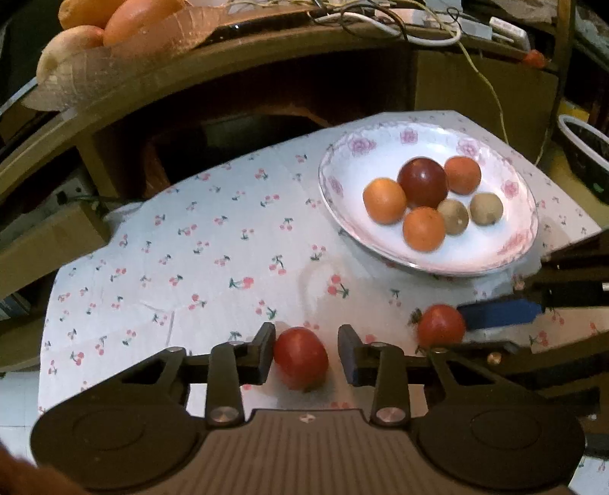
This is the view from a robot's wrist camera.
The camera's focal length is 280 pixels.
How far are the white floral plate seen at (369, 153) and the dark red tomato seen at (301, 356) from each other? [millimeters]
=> 193 mm.
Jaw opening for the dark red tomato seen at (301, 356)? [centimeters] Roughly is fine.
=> 3 cm.
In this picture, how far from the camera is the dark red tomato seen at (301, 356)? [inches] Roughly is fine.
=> 5 in.
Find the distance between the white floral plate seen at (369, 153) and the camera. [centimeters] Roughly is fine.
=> 24 cm.
